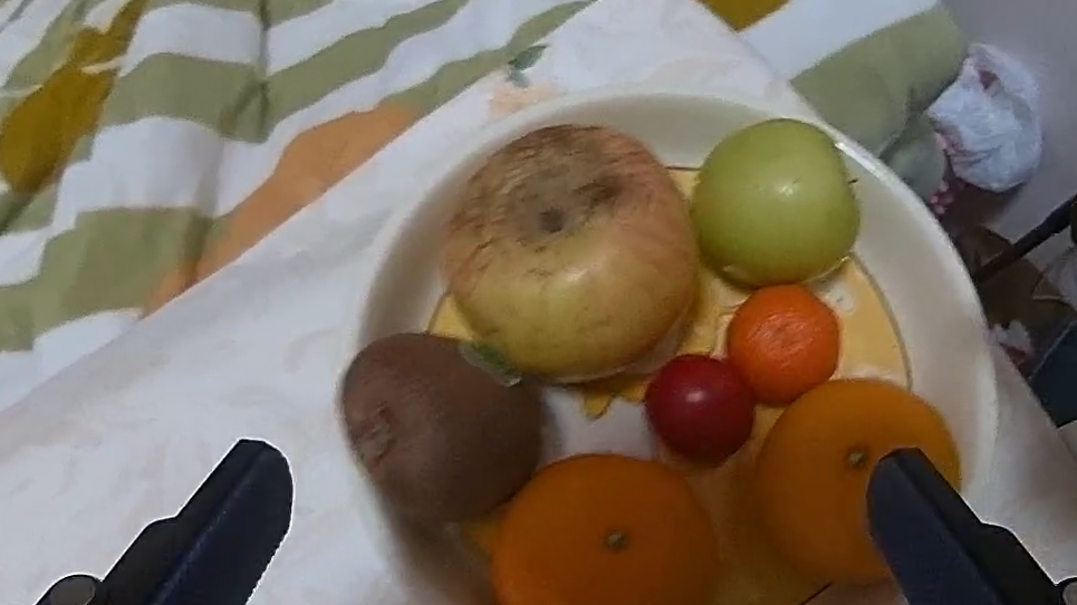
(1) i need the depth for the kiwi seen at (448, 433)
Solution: 15.7 centimeters
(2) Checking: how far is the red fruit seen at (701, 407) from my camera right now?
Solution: 18.6 centimeters
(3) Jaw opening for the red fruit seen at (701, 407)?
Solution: 3.2 centimeters
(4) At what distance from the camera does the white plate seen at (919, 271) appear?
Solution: 21.5 centimeters
